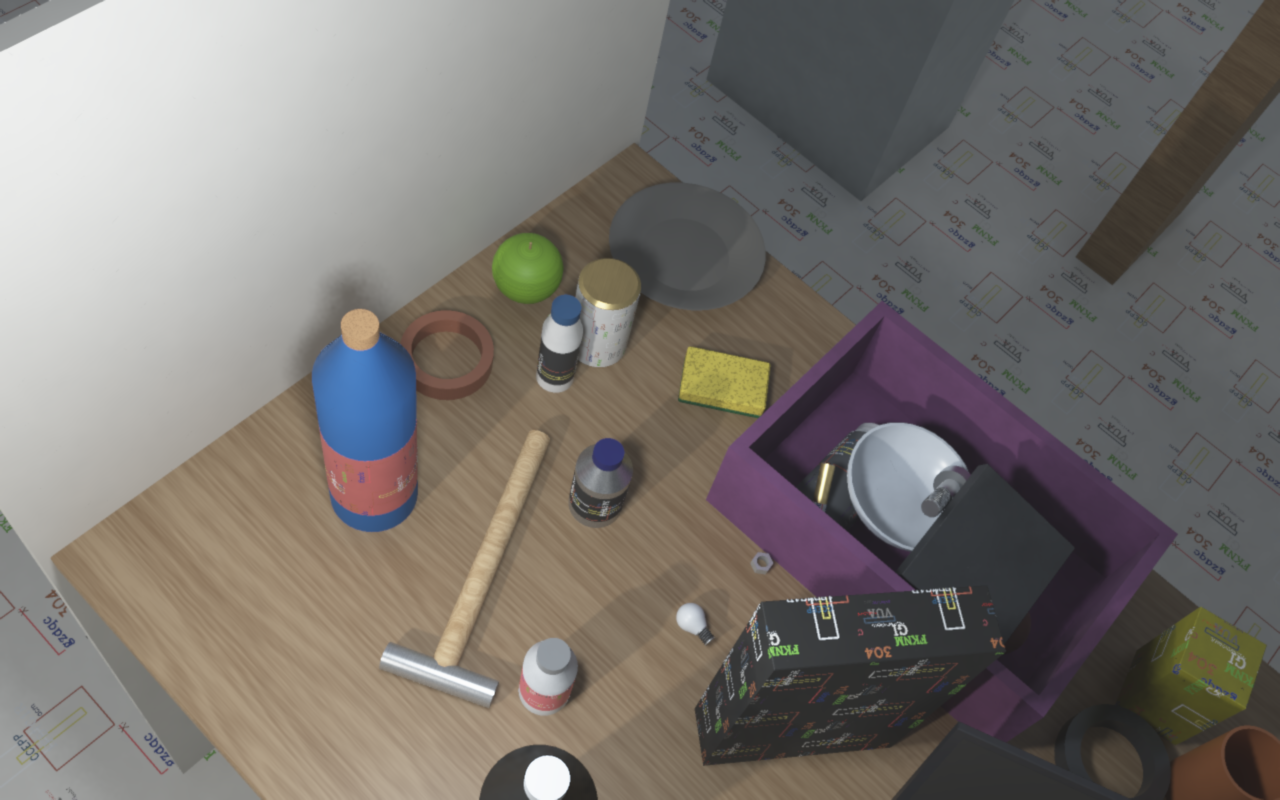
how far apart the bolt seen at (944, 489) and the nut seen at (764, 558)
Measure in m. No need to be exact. about 0.2m
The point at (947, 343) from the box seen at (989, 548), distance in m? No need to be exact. about 1.3m
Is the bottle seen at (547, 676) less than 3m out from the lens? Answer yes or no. yes
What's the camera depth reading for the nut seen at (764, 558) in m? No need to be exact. about 1.3m
